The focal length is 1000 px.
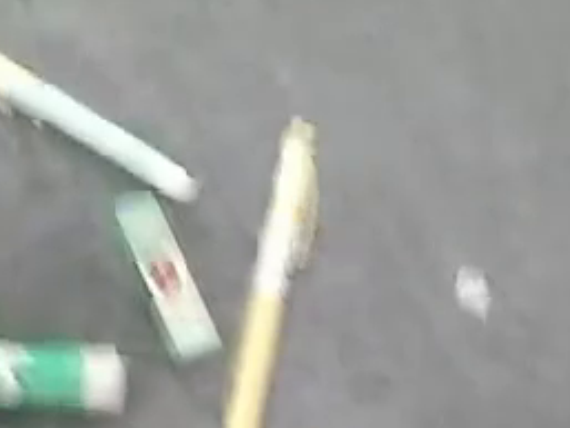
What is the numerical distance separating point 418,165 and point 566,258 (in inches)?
2.99

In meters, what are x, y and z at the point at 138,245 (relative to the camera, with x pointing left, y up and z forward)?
(0.054, -0.011, 0.369)

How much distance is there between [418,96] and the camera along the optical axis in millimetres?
442

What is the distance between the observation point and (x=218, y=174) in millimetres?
397

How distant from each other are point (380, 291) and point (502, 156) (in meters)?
0.091

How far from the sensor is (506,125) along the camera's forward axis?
45.0 cm

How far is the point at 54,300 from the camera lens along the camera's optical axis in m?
0.356

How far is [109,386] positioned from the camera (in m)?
0.332

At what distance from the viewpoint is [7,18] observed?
1.302ft

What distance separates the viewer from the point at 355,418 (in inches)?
14.67

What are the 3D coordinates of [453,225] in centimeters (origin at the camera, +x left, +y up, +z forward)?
(-7.0, -0.5, 42.0)

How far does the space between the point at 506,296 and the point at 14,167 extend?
0.665ft

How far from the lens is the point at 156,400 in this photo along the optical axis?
1.157 feet

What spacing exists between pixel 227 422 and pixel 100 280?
69 mm

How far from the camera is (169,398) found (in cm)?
35.5

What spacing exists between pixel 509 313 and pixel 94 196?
17.4 centimetres

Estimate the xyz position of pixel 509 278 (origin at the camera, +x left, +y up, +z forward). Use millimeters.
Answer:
(-94, -27, 418)

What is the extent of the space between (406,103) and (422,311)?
9.5cm
